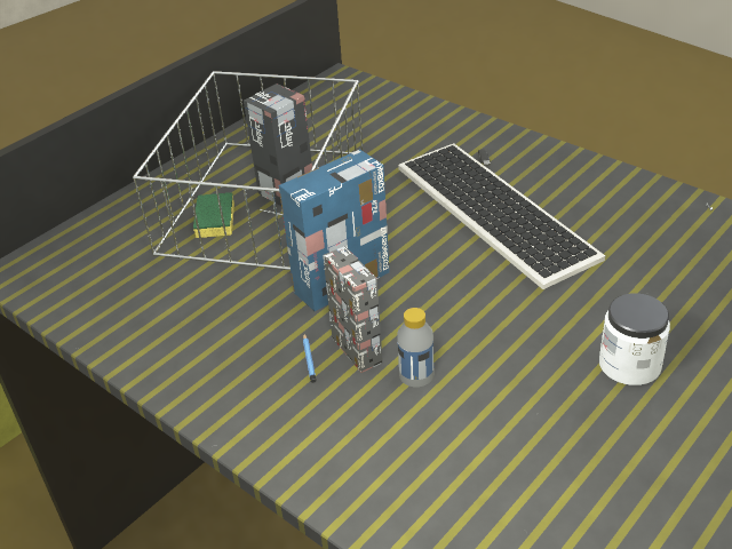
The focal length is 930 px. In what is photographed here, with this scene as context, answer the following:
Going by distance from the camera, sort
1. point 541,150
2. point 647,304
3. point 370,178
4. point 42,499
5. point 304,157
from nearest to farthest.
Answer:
point 647,304, point 370,178, point 304,157, point 541,150, point 42,499

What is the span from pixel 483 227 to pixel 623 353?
403mm

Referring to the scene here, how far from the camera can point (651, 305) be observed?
129.9 cm

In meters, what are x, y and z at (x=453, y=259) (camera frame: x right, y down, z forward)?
(0.148, -0.026, 1.575)

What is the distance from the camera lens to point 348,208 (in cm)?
142.2

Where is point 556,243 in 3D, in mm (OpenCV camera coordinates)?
(321, -53, 1570)

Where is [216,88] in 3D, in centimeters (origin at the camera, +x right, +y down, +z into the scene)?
(-29.2, -36.3, 182.1)

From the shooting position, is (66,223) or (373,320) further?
(66,223)

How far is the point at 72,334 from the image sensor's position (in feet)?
4.870

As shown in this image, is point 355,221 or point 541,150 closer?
point 355,221

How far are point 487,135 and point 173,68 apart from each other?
2.071ft

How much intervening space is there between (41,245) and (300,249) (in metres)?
0.539

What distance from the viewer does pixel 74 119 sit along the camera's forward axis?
1.659 metres

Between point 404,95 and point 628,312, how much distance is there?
89.7cm

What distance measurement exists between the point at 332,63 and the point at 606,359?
1.099 metres

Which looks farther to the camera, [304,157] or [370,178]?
[304,157]

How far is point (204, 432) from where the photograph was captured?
4.292 feet

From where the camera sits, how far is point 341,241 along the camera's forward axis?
1.449 metres

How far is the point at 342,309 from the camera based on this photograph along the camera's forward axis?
134.9 centimetres

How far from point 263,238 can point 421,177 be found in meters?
0.322

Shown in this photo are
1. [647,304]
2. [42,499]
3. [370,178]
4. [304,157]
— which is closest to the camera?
[647,304]

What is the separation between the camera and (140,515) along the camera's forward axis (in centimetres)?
223.5

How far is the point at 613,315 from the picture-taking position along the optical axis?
1.289 metres
